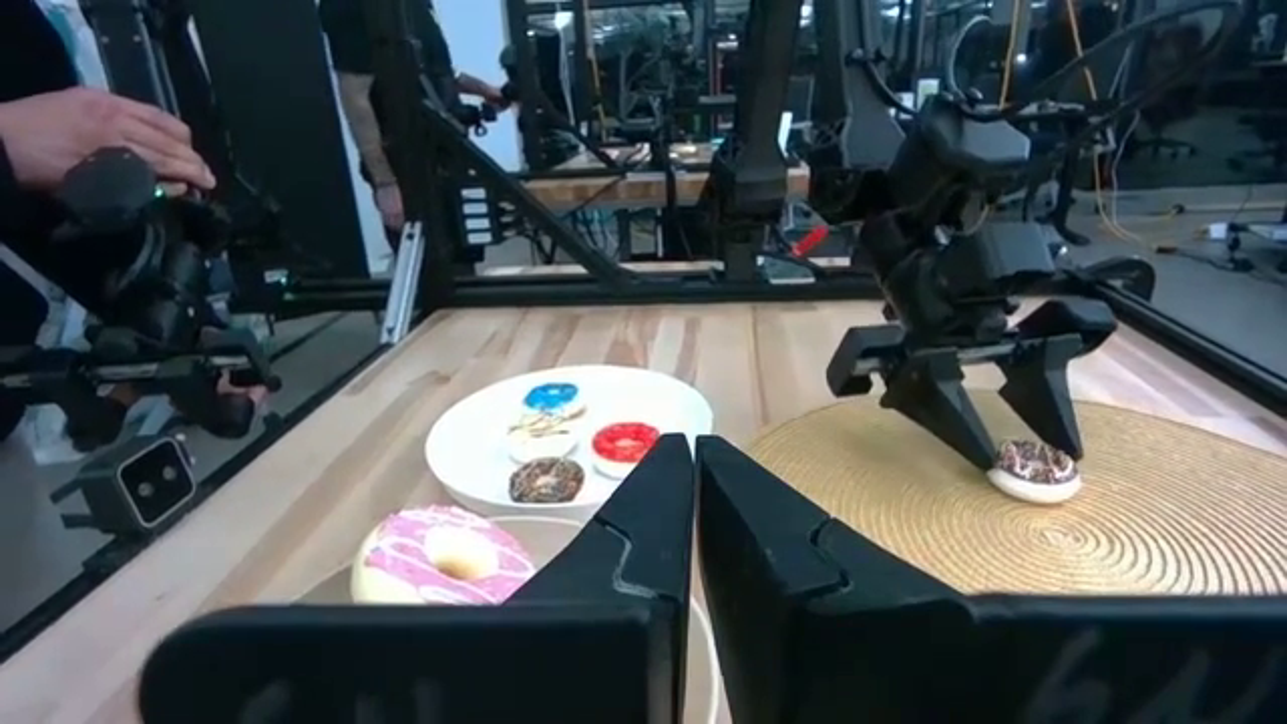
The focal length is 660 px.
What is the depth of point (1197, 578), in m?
0.310
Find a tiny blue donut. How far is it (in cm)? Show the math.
Pixel: (552, 395)
Opposite edges: (525, 397), (576, 397)
Apparent size = 576 - 525 = 51 px
Physical size ≈ 3.8 cm
Distance from the camera = focal length · physical size / apparent size = 660 · 3.8 / 51 = 49.2 cm
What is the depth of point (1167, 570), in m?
0.316
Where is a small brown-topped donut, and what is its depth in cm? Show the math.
Pixel: (547, 481)
Opposite edges: (511, 479), (584, 479)
Apparent size = 584 - 511 = 73 px
Physical size ≈ 4.5 cm
Distance from the camera = focal length · physical size / apparent size = 660 · 4.5 / 73 = 40.7 cm
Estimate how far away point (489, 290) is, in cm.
80.2
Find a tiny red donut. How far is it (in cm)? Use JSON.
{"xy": [624, 443], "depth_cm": 42.9}
